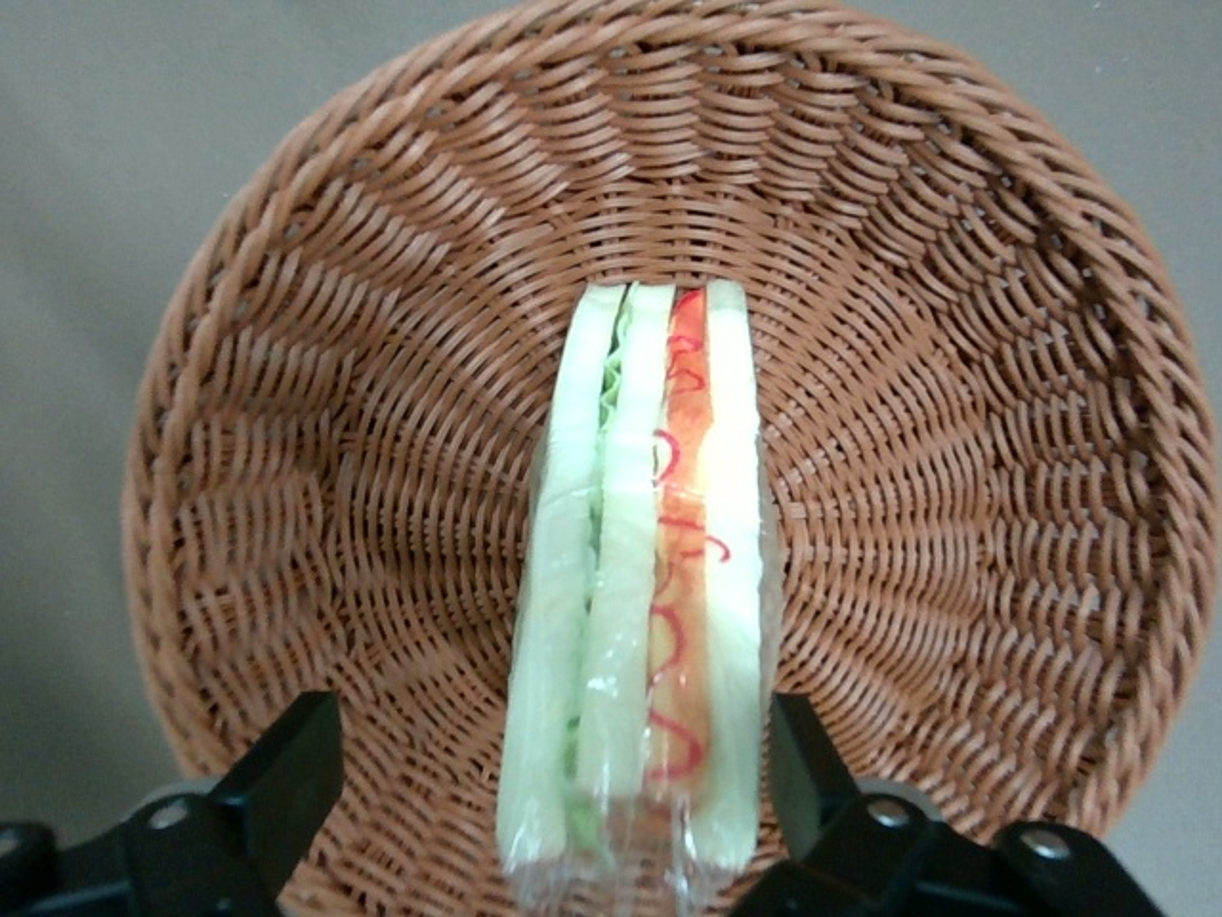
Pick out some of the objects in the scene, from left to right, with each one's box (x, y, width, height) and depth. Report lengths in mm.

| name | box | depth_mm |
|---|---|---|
| brown wicker basket | [124, 0, 1094, 915] | 235 |
| wrapped sandwich | [496, 281, 281, 630] | 140 |

